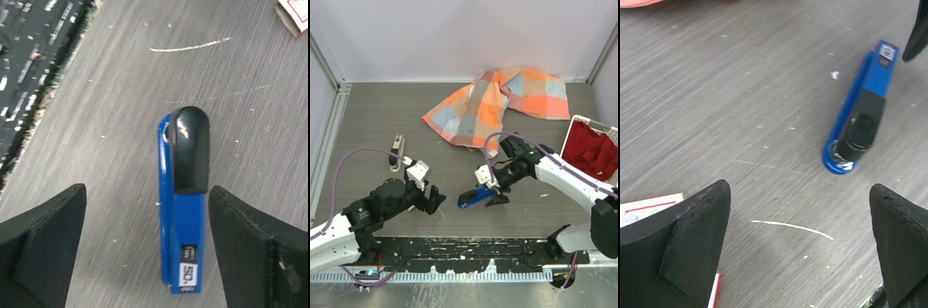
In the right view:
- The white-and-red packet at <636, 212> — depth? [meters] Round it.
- It's about 0.25 meters away.
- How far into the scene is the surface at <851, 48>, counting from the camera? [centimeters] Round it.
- Around 32 centimeters.
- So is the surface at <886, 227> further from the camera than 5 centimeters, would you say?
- Yes
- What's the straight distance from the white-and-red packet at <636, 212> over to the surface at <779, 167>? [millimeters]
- About 131 millimeters.
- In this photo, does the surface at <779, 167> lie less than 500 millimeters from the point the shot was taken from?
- Yes
